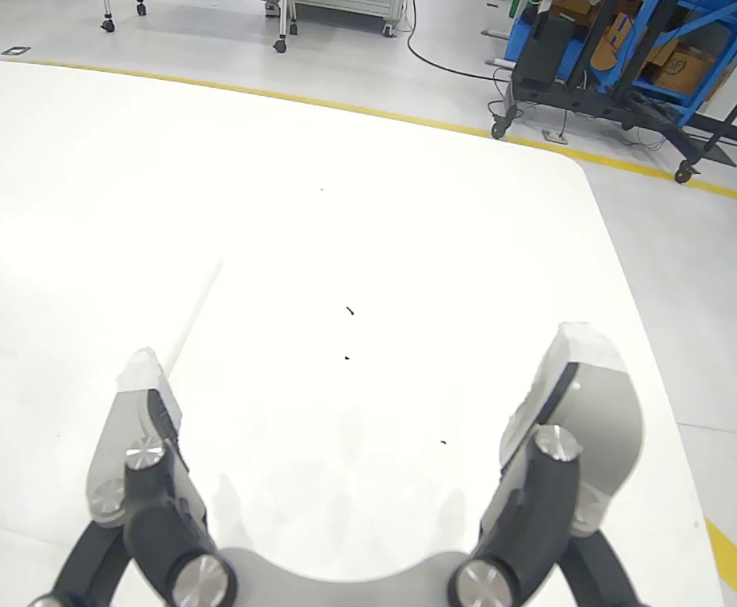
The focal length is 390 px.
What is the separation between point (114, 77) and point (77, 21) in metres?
2.856

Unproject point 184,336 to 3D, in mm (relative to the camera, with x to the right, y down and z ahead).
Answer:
(-113, 20, 226)

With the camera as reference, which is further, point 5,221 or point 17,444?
point 5,221

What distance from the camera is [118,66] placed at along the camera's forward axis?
1.918m

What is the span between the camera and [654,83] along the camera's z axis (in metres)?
2.271

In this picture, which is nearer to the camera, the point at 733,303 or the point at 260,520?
the point at 260,520

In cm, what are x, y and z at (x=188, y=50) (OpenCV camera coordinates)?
(-103.9, -148.7, 215.8)

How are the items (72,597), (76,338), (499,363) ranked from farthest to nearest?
(499,363) → (76,338) → (72,597)

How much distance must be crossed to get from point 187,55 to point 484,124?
5.628 feet

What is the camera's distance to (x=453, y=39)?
300.8 centimetres

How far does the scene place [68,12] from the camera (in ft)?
7.579

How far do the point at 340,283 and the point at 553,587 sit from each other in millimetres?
212

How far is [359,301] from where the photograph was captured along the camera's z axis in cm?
27.0

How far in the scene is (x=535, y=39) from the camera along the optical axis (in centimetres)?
189.7

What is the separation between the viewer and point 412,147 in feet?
1.326

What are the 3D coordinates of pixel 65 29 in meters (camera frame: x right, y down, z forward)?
(-1.851, -1.708, 2.123)

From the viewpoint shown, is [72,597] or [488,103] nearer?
[72,597]

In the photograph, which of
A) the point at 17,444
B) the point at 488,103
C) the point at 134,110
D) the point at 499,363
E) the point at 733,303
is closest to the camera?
the point at 17,444

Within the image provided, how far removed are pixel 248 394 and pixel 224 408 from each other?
1.6 cm

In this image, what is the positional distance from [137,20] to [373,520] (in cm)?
328.4

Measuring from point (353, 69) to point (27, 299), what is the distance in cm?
255.1

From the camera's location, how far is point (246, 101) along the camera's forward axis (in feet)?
1.356

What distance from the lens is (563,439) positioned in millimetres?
81
